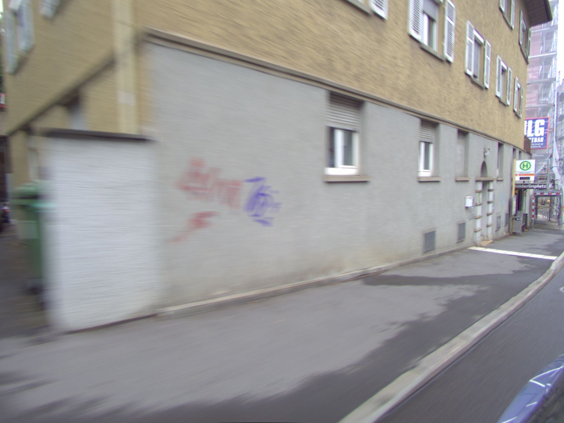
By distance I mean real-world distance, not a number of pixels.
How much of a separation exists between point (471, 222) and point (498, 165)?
163 inches

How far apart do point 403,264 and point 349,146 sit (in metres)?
2.87

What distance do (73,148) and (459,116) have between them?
34.5ft

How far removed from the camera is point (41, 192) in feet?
11.0

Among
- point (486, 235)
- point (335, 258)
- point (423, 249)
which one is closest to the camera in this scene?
point (335, 258)

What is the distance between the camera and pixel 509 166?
16.3 meters

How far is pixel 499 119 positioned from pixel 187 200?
14550 mm

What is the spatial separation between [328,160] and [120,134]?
434cm

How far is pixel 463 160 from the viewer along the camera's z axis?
1140 centimetres

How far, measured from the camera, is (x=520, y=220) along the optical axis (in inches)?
673

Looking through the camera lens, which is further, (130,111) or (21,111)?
(21,111)

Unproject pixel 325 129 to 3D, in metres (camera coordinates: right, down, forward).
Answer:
(0.71, -1.31, 5.86)

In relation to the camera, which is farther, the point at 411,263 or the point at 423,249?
the point at 423,249

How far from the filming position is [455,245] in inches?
421

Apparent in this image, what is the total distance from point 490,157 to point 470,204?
3226mm

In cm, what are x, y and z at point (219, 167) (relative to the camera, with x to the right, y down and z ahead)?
(-79, -53, 435)

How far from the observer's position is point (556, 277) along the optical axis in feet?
27.0

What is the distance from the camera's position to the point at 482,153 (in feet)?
41.3

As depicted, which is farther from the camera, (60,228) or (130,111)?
(130,111)

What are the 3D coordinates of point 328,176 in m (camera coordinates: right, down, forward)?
(0.76, -0.57, 5.89)

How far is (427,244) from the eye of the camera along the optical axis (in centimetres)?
916

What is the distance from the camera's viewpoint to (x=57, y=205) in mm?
3165

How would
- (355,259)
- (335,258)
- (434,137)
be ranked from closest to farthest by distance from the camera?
1. (335,258)
2. (355,259)
3. (434,137)
